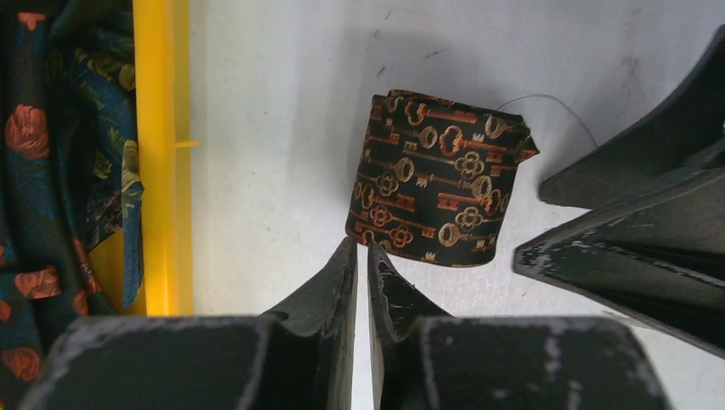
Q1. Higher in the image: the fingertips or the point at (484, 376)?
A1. The fingertips are higher in the image.

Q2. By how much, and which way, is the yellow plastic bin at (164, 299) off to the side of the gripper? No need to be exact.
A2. Close to 4 in to the left.

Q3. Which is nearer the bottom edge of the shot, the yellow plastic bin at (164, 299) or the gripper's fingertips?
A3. The yellow plastic bin at (164, 299) is closer to the bottom edge than the gripper's fingertips.

